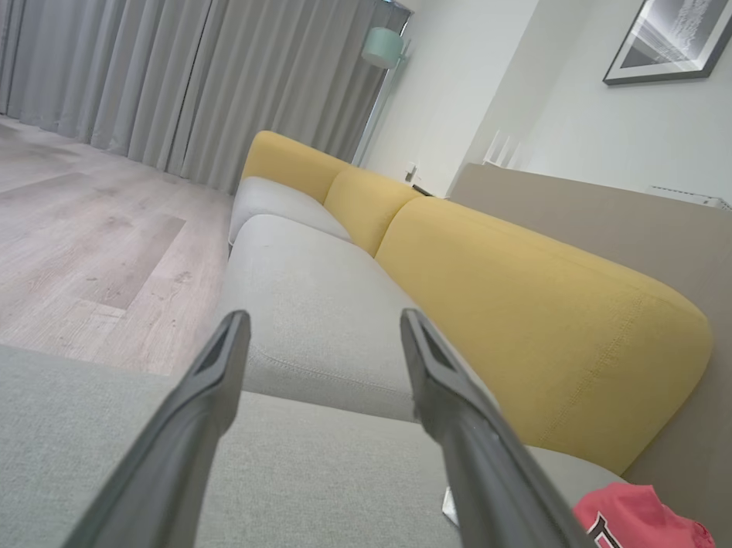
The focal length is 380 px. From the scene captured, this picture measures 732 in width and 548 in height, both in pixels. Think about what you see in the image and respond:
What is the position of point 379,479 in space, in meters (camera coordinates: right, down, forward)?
(0.014, 0.202, 0.363)

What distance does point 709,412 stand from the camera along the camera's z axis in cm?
81.2

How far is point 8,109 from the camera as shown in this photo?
8.786 ft

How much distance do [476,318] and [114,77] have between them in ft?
11.181

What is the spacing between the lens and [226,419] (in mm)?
81

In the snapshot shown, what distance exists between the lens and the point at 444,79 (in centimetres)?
243.6

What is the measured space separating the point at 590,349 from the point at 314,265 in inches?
26.14

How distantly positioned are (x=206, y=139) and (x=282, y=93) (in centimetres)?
77.9

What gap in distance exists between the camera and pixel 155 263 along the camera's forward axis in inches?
57.11

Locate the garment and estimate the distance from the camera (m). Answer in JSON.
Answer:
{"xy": [639, 526], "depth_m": 0.324}

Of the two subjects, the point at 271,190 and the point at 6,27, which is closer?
the point at 271,190

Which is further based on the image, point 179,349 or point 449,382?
point 179,349

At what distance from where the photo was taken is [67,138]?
2.821 metres

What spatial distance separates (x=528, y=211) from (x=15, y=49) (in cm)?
377.1

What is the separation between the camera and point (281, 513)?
0.911ft

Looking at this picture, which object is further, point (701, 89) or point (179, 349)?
point (701, 89)

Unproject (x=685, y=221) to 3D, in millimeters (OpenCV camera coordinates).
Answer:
(776, -128, 989)

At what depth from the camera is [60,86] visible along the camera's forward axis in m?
2.754
